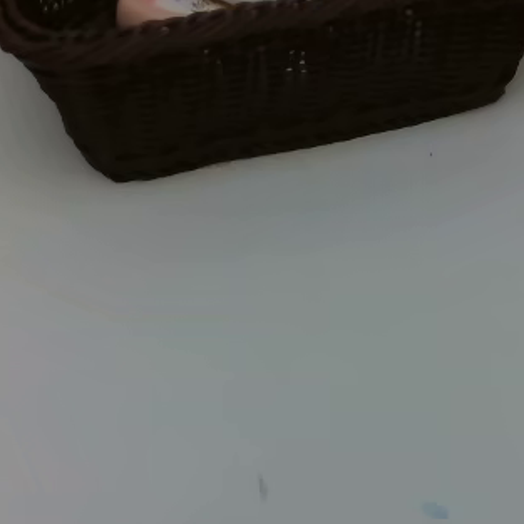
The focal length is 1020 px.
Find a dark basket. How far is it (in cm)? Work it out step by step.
Pixel: (387, 52)
Edges: (29, 68), (516, 68)
Apparent size = 516 - 29 = 487 px
Actual size ≈ 25.4 cm
Depth = focal length * actual size / apparent size = 1020 * 25.4 / 487 = 53.2 cm
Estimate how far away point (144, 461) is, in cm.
43.5
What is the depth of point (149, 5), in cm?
55.5
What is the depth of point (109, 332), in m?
0.48
